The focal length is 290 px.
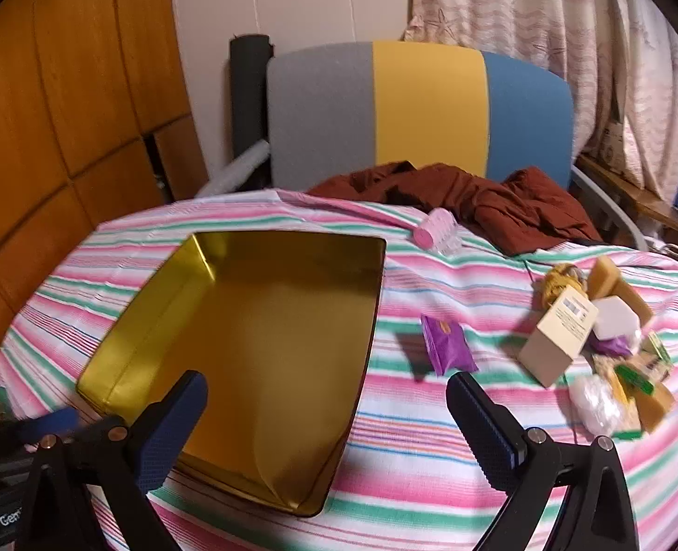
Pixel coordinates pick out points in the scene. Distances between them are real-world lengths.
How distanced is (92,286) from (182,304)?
0.849 feet

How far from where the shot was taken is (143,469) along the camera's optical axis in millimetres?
50

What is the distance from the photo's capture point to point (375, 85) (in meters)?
0.77

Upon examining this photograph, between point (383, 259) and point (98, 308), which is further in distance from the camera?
point (98, 308)

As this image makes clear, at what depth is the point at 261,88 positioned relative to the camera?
2.948ft

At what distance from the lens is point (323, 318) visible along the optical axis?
0.30m

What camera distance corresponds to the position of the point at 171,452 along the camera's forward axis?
2.61 inches

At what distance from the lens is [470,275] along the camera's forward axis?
33.9 cm

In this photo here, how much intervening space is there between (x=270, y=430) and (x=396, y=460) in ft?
0.35

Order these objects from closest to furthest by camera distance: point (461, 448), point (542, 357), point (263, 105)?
point (461, 448)
point (542, 357)
point (263, 105)

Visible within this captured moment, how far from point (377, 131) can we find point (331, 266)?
0.68 meters

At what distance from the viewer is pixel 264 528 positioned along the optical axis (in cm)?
14.3

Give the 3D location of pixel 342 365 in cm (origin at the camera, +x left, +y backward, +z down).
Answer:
(-0.4, -25.6, 8.3)

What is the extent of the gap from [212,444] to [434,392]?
0.654 feet

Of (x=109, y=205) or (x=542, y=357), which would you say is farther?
(x=109, y=205)

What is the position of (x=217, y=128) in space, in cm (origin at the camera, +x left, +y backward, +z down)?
(58.1, -117.4, -72.6)

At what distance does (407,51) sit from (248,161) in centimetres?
64.0

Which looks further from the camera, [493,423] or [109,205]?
[109,205]

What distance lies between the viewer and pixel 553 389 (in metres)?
0.21

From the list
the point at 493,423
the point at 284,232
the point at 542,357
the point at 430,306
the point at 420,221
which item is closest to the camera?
the point at 493,423

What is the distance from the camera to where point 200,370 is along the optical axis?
258mm

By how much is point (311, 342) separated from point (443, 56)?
3.134 ft

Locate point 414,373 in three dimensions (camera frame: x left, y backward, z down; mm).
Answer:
(-69, -242, 87)
